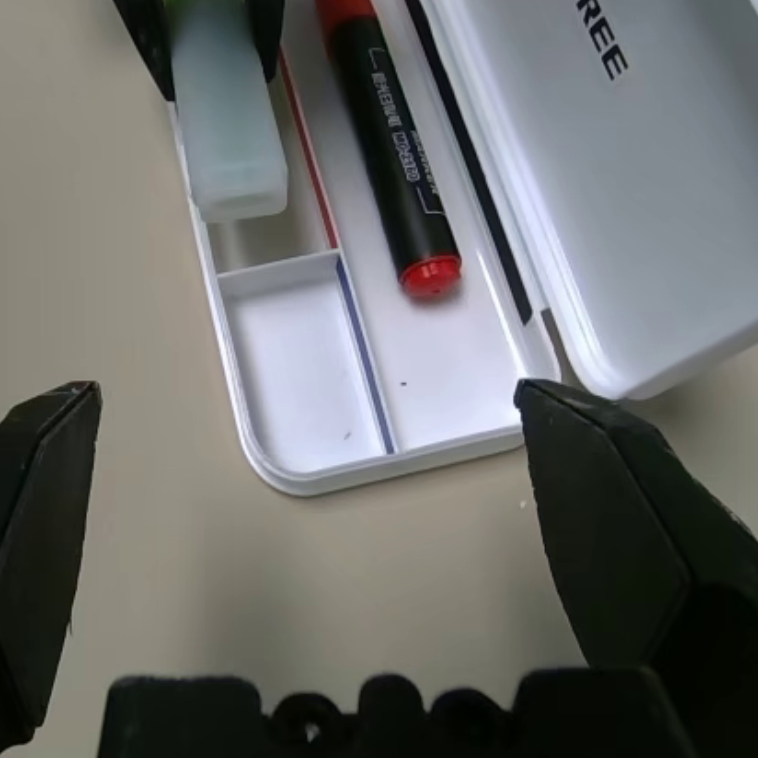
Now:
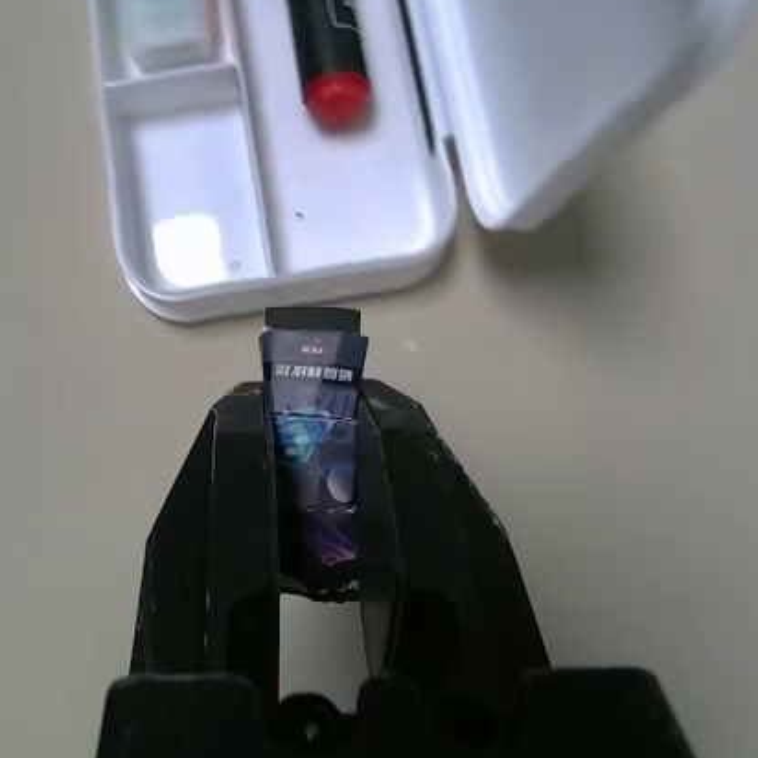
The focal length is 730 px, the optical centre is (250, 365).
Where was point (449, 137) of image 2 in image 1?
[546, 310]
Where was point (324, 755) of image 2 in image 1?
on the gripper
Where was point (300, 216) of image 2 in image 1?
[404, 384]
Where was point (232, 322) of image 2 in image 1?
[352, 493]
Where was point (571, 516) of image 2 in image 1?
hidden
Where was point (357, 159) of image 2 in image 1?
[453, 330]
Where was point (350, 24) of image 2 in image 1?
[438, 210]
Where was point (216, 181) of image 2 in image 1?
[322, 357]
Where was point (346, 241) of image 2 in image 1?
[453, 410]
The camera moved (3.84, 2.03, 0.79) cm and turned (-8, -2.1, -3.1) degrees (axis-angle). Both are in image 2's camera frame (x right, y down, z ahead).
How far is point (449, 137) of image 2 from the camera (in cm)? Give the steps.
Match in image 1: (546, 310)
Lens distortion: small
Corrected for the turn = (546, 310) rotated by (8, 2.1, 3.1) degrees = (589, 222)
Disparity in x = 589 - 449 = 140 px
Pixels from centre = 589 - 250 = 339 px
Depth = (focal length * move right - pixels from centre * move ahead) / disparity = (730 * 3.84 - 339 * 0.79) / 140 = (2803.2 - 267.81) / 140 = 2535.39 / 140 = 18.1 cm
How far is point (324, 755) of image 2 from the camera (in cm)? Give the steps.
Match in image 1: it moves with the camera, so can't triangulate
Depth ≈ 5.8 cm
